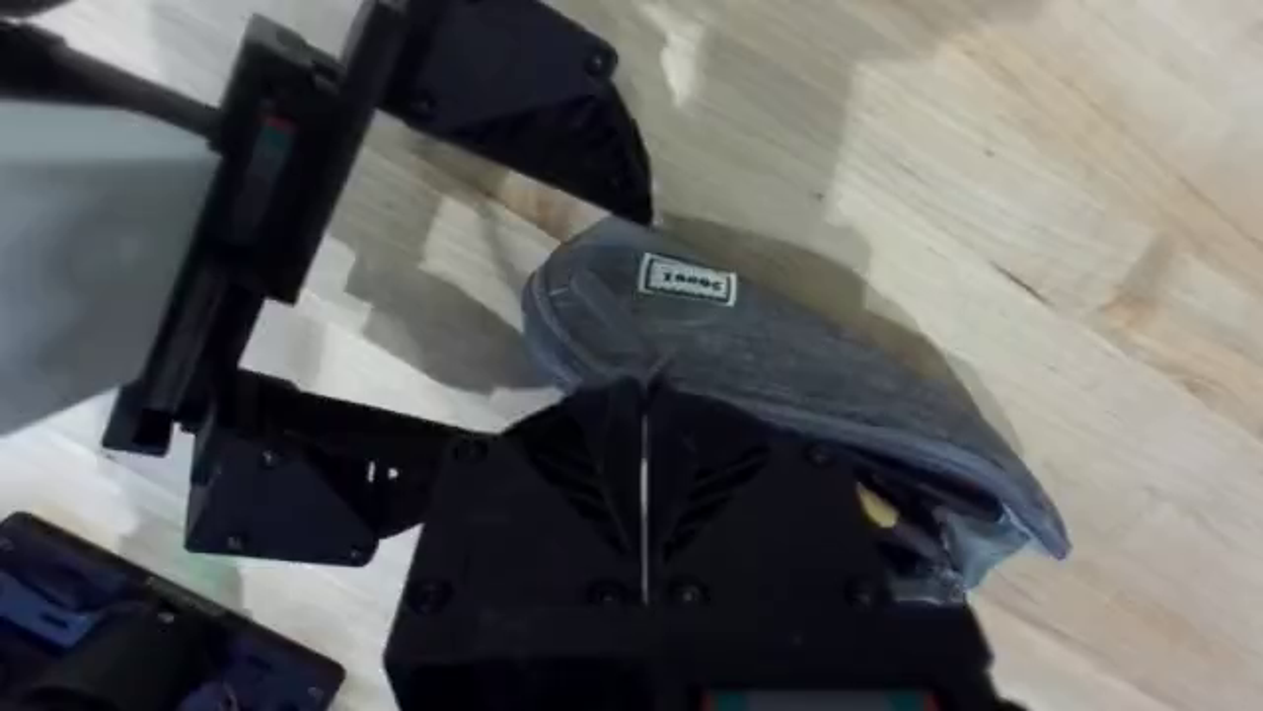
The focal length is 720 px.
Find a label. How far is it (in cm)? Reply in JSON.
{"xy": [673, 277], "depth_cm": 27.3}
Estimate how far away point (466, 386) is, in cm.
34.4
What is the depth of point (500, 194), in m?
0.309
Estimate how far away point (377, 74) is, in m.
0.155
